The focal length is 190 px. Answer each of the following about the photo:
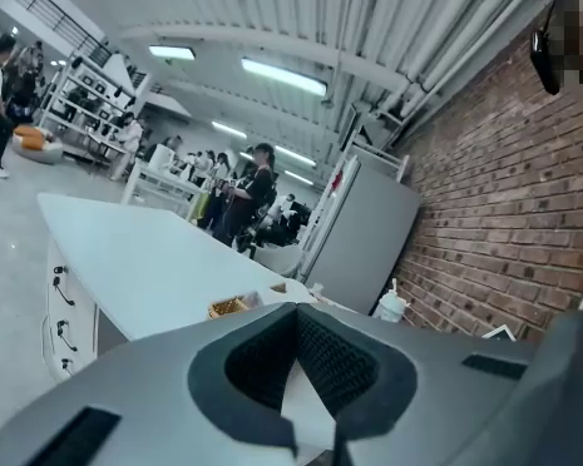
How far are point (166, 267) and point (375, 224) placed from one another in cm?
112.1

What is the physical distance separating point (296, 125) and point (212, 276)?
3.920m

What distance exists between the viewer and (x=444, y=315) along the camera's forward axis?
674 millimetres

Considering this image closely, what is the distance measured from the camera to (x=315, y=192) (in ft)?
14.637

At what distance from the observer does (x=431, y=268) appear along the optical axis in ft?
2.922

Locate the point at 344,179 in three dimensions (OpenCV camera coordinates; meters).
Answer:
(0.344, -0.343, 1.171)

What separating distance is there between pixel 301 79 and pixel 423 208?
1.972 meters

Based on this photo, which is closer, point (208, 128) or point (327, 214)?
point (327, 214)

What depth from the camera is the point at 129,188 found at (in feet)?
4.864

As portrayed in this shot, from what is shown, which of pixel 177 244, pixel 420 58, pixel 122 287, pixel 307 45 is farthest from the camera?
pixel 307 45

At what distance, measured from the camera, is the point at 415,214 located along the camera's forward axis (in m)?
1.135

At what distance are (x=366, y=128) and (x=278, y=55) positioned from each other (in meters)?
1.635

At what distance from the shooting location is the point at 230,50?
6.945 feet

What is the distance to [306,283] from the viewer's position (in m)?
1.189

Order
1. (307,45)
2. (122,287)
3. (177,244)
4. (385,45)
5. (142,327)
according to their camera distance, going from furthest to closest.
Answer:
(307,45), (385,45), (177,244), (122,287), (142,327)

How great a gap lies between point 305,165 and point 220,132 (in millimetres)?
2300

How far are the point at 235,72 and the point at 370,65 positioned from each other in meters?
2.531

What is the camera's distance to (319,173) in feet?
13.923

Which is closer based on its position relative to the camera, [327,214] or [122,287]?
[122,287]

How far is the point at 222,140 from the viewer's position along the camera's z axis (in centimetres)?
415.4

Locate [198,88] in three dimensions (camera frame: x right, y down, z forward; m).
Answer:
(-2.299, -3.482, 3.548)

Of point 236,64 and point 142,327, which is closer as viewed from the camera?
point 142,327

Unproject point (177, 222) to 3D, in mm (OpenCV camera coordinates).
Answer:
(-498, -38, 754)
